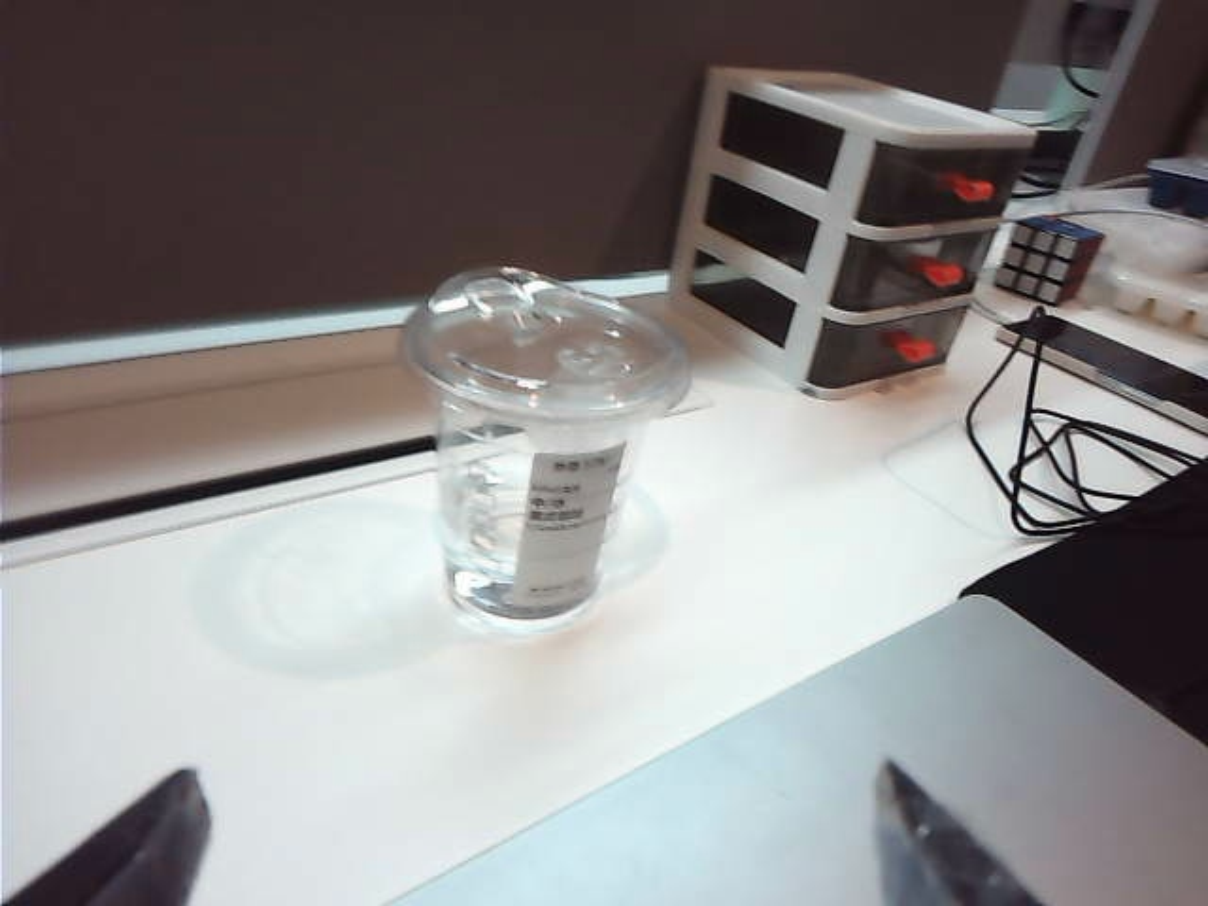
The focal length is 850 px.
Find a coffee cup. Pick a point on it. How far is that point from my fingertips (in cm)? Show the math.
Where the fingertips would meet: pixel (536, 798), depth ≈ 9.5 cm
Coffee cup: pixel (542, 444), depth ≈ 26.3 cm
Forward = object depth - fingertip depth = 26.3 - 9.5 = 16.8 cm
Right of the fingertips ≈ -1.5 cm
Down from the fingertips ≈ -4.1 cm
Distance = √(forward² + right² + down²) = √(16.8² + (-1.5)² + (-4.1)²) = 17.4 cm
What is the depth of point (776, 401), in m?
0.512
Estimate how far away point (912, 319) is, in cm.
52.5
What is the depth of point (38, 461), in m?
0.363
